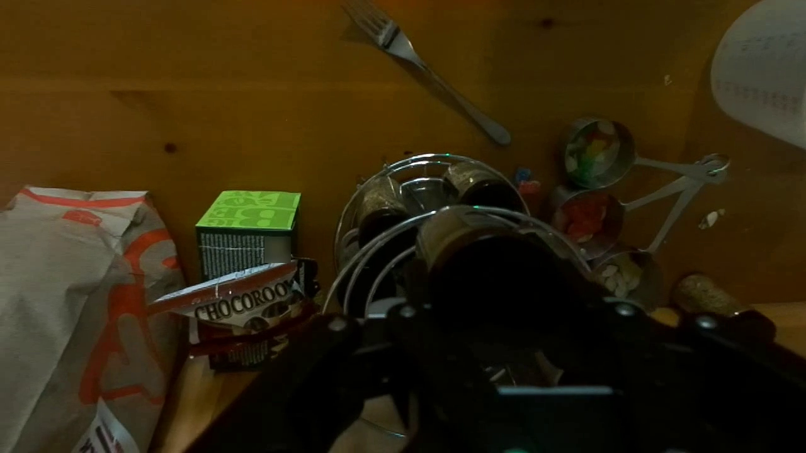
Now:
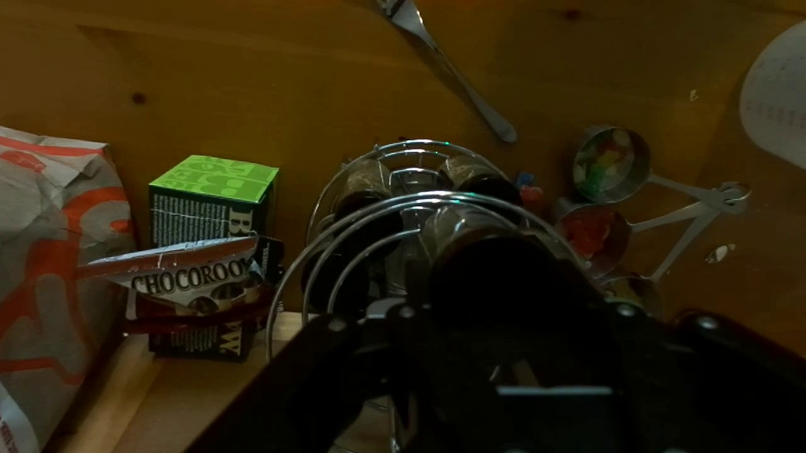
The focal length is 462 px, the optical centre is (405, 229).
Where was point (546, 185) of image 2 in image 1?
[543, 177]
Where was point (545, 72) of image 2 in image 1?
[530, 78]
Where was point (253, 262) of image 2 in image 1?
[294, 281]
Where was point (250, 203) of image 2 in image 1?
[284, 230]
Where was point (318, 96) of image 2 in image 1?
[328, 125]
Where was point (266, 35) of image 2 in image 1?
[277, 78]
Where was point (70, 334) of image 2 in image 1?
[149, 362]
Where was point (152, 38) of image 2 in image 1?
[177, 94]
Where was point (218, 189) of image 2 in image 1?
[254, 222]
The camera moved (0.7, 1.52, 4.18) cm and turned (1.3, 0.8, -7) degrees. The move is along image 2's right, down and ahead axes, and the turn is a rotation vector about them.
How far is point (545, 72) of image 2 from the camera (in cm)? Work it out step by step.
Same point in image 1: (530, 78)
Lens distortion: small
Corrected for the turn = (530, 78) rotated by (-1.3, -0.8, 7) degrees = (539, 106)
Disparity in y = 106 - 72 = 34 px
Pixels from centre = 106 - 229 = -123 px
Depth = (focal length * move down - pixels from centre * move ahead) / disparity = (462 * 1.52 - (-123) * 4.18) / 34 = (702.24 - (-514.14)) / 34 = 1216.38 / 34 = 35.8 cm
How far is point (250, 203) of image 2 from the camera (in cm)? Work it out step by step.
Same point in image 1: (284, 230)
Lens distortion: small
Corrected for the turn = (284, 230) rotated by (-1.3, -0.8, 7) degrees = (277, 225)
Disparity in x = 277 - 250 = 27 px
Pixels from centre = 277 - 405 = -128 px
Depth = (focal length * move right - pixels from centre * move ahead) / disparity = (462 * 0.7 - (-128) * 4.18) / 27 = (323.4 - (-535.04)) / 27 = 858.44 / 27 = 31.8 cm
